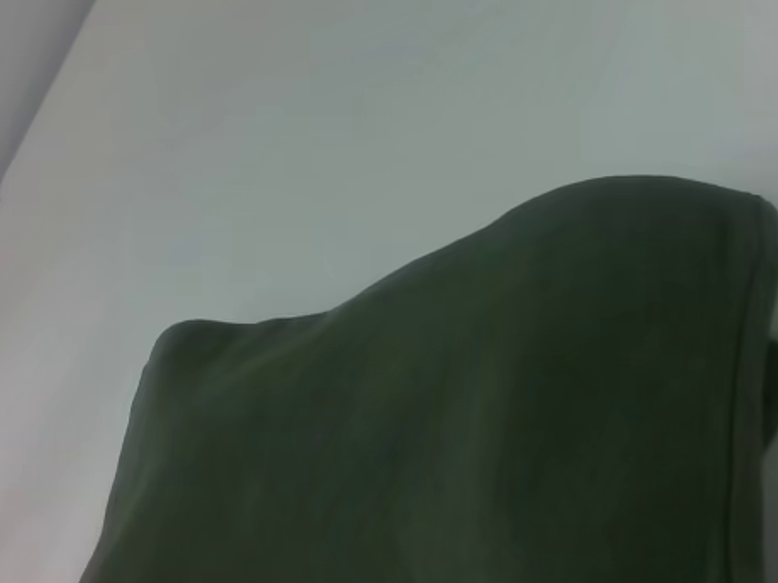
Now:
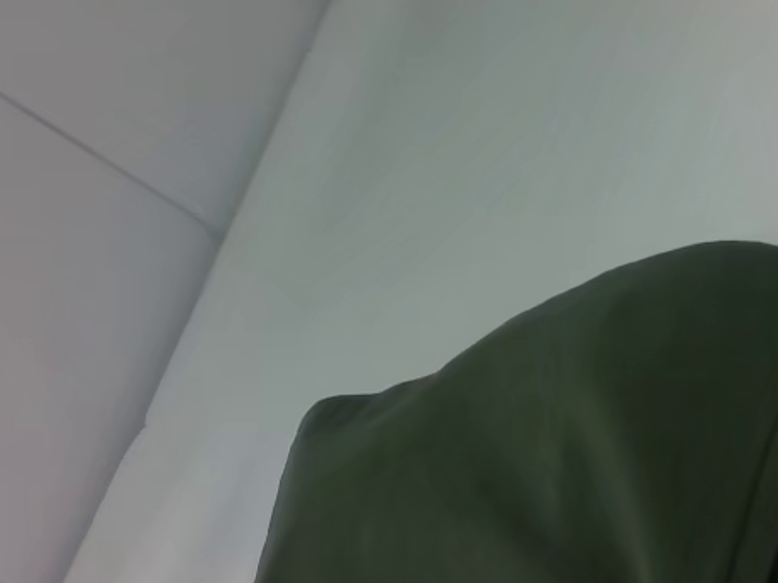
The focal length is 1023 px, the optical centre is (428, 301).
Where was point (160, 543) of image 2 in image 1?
[13, 357]
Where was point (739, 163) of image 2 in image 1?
[775, 128]
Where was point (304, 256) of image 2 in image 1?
[202, 50]
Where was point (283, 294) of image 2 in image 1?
[175, 91]
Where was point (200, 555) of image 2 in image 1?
[62, 391]
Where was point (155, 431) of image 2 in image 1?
[9, 213]
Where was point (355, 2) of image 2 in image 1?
out of view
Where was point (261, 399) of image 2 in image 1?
[142, 219]
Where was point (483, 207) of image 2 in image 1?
[436, 68]
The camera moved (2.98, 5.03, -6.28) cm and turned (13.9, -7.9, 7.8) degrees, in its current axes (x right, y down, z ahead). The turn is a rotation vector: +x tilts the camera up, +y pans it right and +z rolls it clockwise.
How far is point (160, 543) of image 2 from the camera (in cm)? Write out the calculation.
Match in image 1: (13, 357)
Lens distortion: small
With the camera's turn undone = (13, 357) rotated by (-13.9, 7.9, -7.8) degrees = (182, 653)
Shift in y = 653 - 543 = 110 px
Pixels from centre = 653 - 301 = 352 px
Depth = (focal length * move down - pixels from centre * move ahead) / shift = (1023 * 5.03 - 352 * (-6.28)) / 110 = (5145.69 - (-2210.56)) / 110 = 7356.25 / 110 = 66.9 cm
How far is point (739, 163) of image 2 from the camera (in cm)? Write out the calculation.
Match in image 1: (775, 128)
Lens distortion: small
With the camera's turn undone = (775, 128) rotated by (-13.9, 7.9, -7.8) degrees = (922, 318)
Shift in x = 922 - 739 = 183 px
Pixels from centre = 922 - 428 = 494 px
Depth = (focal length * move right - pixels from centre * move ahead) / shift = (1023 * 2.98 - 494 * (-6.28)) / 183 = (3048.54 - (-3102.32)) / 183 = 6150.86 / 183 = 33.6 cm
